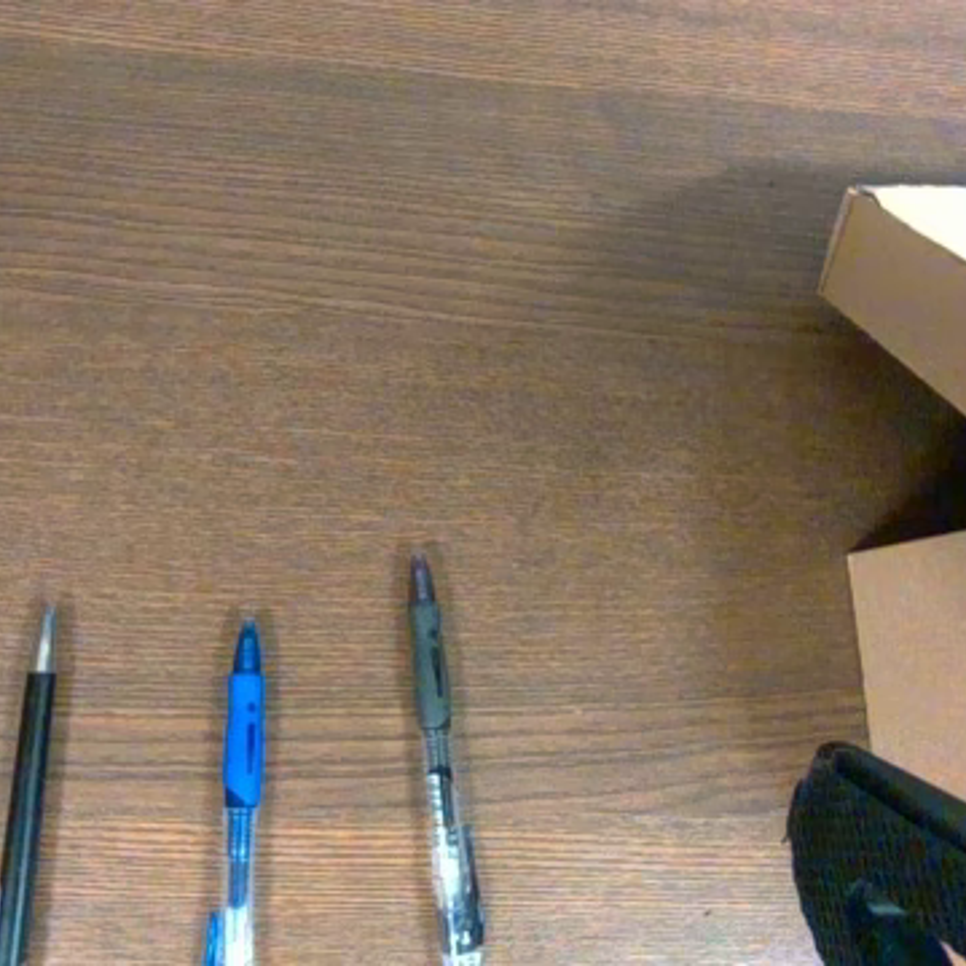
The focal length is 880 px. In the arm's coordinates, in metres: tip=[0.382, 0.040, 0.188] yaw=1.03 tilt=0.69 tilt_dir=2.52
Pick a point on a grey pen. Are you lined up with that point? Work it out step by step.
Grey pen: at (452, 835)
Where the gripper would land if it went straight down: (340, 723)
Error right in the picture ≈ 0.036 m
Error up in the picture ≈ -0.034 m
Picture right, in the arm's axes = (cos(yaw), sin(yaw)) = (cos(1.03), sin(1.03)) = (0.515, 0.857)
Picture up, in the arm's axes = (-sin(yaw), cos(yaw)) = (-0.857, 0.515)
Move = error right * picture right + error up * picture up = 0.036 * (0.515, 0.857) + (-0.034) * (-0.857, 0.515) = (0.048, 0.013) m
Target = tip + move = (0.382, 0.040) + (0.048, 0.013) = (0.430, 0.053) m
Length of the move = sqrt(0.048^2 + 0.013^2) = 0.050 m
Lined up (within 0.02 m)? 0.050 >= 0.02, so no
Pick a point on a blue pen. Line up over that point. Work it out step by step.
Blue pen: at (242, 741)
Where the gripper would land if it went straight down: (340, 723)
Error right in the picture ≈ -0.031 m
Error up in the picture ≈ -0.005 m
Picture right, in the arm's axes = (cos(yaw), sin(yaw)) = (cos(1.03), sin(1.03)) = (0.515, 0.857)
Picture up, in the arm's axes = (-sin(yaw), cos(yaw)) = (-0.857, 0.515)
Move = error right * picture right + error up * picture up = -0.031 * (0.515, 0.857) + (-0.005) * (-0.857, 0.515) = (-0.012, -0.029) m
Target = tip + move = (0.382, 0.040) + (-0.012, -0.029) = (0.370, 0.011) m
Length of the move = sqrt((-0.012)^2 + (-0.029)^2) = 0.031 m
Lined up before the move (within 0.02 m)? 0.031 >= 0.02, so no
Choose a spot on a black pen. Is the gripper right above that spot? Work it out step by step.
Black pen: at (12, 921)
Where the gripper would land if it went straight down: (340, 723)
Error right in the picture ≈ -0.099 m
Error up in the picture ≈ -0.059 m
Picture right, in the arm's axes = (cos(yaw), sin(yaw)) = (cos(1.03), sin(1.03)) = (0.515, 0.857)
Picture up, in the arm's axes = (-sin(yaw), cos(yaw)) = (-0.857, 0.515)
Move = error right * picture right + error up * picture up = -0.099 * (0.515, 0.857) + (-0.059) * (-0.857, 0.515) = (0.000, -0.115) m
Target = tip + move = (0.382, 0.040) + (0.000, -0.115) = (0.382, -0.075) m
Length of the move = sqrt(0.000^2 + (-0.115)^2) = 0.115 m
Lined up (within 0.02 m)? 0.115 >= 0.02, so no
